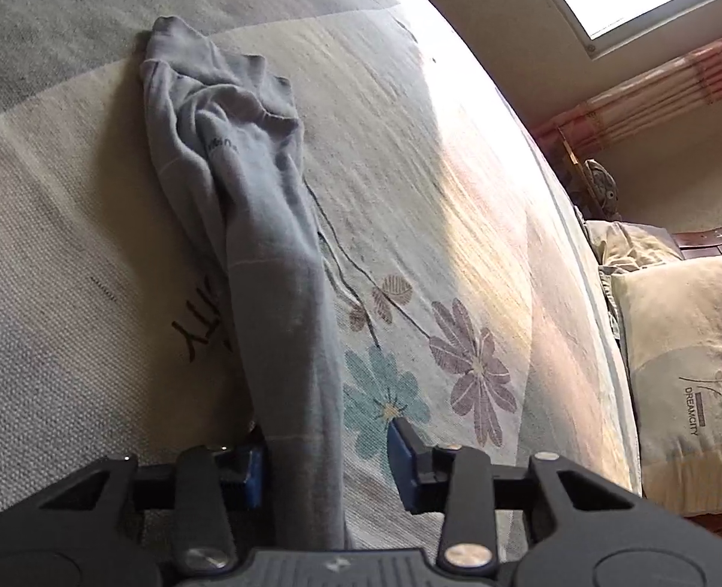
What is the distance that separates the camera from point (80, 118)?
0.439 feet

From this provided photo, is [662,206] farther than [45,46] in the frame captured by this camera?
Yes

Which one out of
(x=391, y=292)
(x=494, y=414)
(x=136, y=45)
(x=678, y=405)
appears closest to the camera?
(x=136, y=45)

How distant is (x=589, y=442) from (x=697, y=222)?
67.76 inches

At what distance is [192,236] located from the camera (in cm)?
15.4

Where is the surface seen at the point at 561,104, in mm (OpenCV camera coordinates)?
(1063, -1006, 2039)

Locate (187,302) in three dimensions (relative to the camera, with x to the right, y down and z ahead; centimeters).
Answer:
(-6.0, 0.3, 14.6)

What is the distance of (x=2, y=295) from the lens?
0.314 feet

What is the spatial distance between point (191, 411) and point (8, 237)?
0.265 ft

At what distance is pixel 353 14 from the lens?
16.47 inches

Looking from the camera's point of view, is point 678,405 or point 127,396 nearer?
point 127,396

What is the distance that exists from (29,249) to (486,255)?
36.2 centimetres

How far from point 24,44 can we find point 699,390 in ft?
3.472

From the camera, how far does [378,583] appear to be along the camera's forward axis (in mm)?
53

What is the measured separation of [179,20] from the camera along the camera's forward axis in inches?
7.13

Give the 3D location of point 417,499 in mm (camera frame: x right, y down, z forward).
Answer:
(15, 50, 101)

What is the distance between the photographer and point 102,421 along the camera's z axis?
108 millimetres

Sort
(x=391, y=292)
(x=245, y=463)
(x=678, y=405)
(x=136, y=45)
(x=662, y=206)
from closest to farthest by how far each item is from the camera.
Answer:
1. (x=245, y=463)
2. (x=136, y=45)
3. (x=391, y=292)
4. (x=678, y=405)
5. (x=662, y=206)

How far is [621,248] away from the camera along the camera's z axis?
1.291m

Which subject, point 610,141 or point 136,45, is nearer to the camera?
point 136,45

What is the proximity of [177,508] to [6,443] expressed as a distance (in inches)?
2.33

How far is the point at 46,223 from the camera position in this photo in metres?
0.113

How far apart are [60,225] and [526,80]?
7.841 feet
